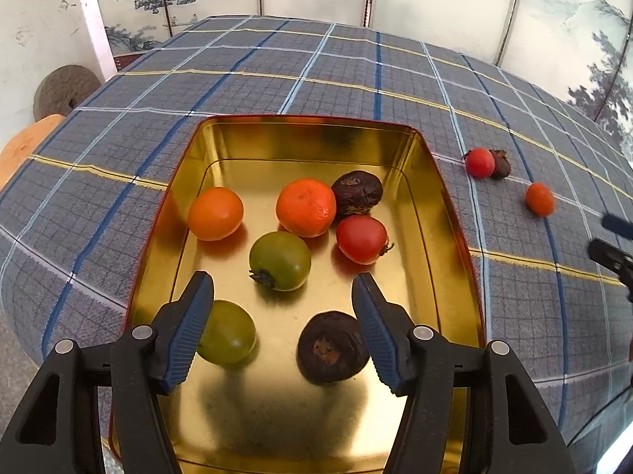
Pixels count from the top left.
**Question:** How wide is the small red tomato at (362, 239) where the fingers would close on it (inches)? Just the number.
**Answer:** 1.2

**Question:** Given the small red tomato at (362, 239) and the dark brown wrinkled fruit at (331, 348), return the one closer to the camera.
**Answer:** dark brown wrinkled fruit

